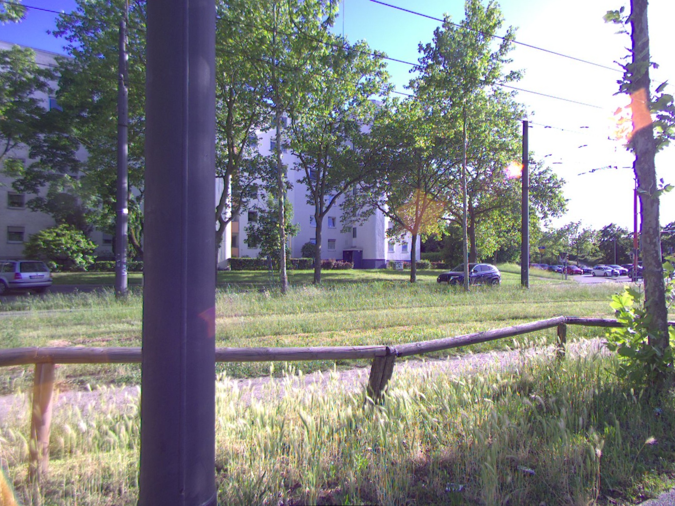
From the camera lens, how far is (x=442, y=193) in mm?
37568

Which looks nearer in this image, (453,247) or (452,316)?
(452,316)

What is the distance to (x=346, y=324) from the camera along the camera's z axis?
8.59m

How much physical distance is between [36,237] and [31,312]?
29.1 meters

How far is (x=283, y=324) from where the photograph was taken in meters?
8.27

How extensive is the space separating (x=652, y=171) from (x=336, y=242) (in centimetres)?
4937

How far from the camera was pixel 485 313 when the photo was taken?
1034 centimetres

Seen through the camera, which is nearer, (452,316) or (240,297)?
(452,316)

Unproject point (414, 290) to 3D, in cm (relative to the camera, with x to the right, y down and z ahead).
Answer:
(275, 129, 1486)

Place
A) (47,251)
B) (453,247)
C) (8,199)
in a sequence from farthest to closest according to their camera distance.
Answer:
1. (453,247)
2. (8,199)
3. (47,251)

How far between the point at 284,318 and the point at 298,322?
1.32 ft

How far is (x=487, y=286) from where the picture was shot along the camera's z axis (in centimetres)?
1965

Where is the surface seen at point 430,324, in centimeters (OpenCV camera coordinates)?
(197, 144, 871)

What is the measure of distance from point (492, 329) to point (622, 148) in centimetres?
388

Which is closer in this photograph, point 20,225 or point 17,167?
point 17,167

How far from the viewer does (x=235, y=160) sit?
21.2 metres

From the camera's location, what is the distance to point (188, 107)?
186 cm

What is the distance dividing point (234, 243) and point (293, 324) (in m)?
39.7

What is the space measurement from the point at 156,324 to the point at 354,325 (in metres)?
3.81

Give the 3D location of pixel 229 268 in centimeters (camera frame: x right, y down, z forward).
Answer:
(-936, 132, 3618)

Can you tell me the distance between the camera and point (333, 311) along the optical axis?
10744mm

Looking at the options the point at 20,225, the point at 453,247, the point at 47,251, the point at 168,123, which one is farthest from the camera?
the point at 453,247

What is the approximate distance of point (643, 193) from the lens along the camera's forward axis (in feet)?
13.9
